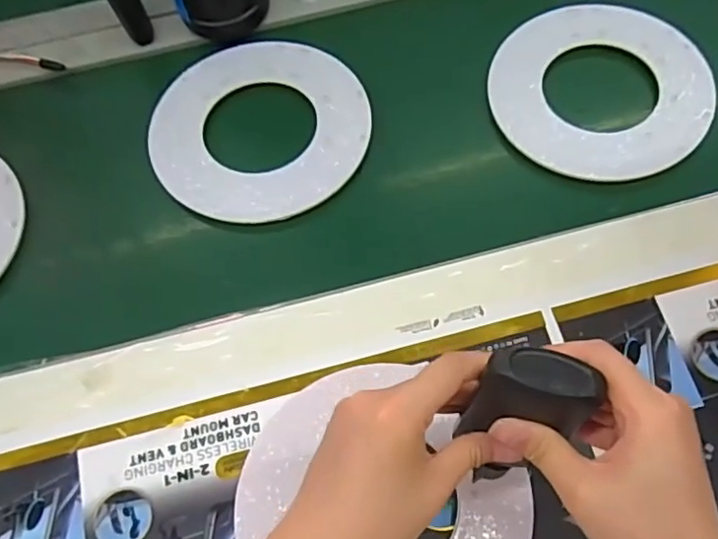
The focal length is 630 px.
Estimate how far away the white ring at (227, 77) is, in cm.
56.5
